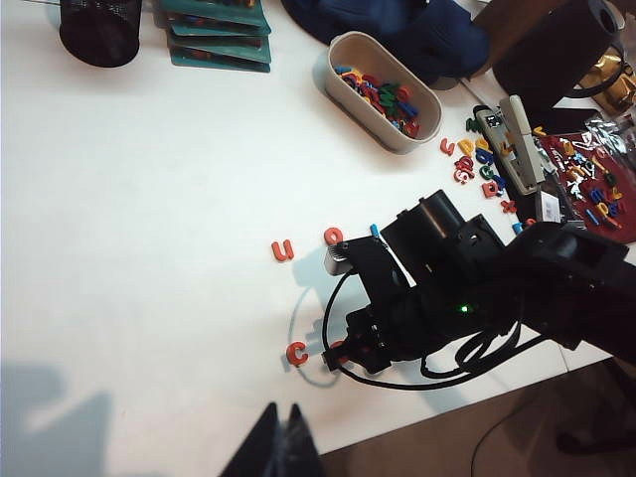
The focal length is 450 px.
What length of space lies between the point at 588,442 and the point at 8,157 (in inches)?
69.66

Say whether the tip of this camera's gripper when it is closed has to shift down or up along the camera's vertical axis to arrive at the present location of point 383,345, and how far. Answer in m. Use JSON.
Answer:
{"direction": "down", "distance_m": 0.059}

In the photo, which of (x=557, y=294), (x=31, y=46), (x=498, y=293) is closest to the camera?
(x=557, y=294)

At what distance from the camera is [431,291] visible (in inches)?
13.71

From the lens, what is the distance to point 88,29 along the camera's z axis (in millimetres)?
497

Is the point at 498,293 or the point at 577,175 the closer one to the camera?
the point at 498,293

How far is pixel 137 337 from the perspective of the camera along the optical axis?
42.9 centimetres

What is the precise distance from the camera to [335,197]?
58.6 centimetres

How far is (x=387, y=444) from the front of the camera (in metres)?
1.233

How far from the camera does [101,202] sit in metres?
0.463

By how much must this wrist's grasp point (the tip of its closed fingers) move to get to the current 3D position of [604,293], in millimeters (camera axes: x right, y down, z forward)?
(169, -7, 165)

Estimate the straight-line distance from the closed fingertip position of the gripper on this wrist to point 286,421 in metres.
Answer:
0.390

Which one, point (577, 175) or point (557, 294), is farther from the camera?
point (577, 175)

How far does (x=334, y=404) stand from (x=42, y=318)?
0.292 metres

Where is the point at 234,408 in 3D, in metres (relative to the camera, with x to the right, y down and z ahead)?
(-0.090, 0.164, 0.439)

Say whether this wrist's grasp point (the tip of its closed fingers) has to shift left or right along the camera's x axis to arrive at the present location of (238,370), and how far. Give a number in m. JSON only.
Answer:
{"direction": "left", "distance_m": 0.079}

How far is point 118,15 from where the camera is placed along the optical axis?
0.498 metres

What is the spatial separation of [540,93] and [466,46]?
0.216 meters

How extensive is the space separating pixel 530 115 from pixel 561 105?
0.114 m

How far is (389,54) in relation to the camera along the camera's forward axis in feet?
2.164

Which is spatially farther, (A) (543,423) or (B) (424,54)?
(A) (543,423)

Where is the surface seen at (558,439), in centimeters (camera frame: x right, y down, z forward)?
(75.6, 65.1, 147.4)

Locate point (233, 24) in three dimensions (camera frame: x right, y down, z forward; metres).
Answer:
(-0.120, -0.276, 0.582)

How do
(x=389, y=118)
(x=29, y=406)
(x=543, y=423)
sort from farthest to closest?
1. (x=543, y=423)
2. (x=389, y=118)
3. (x=29, y=406)

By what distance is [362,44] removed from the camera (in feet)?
2.158

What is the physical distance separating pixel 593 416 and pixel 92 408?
169.6 cm

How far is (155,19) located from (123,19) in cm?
7.8
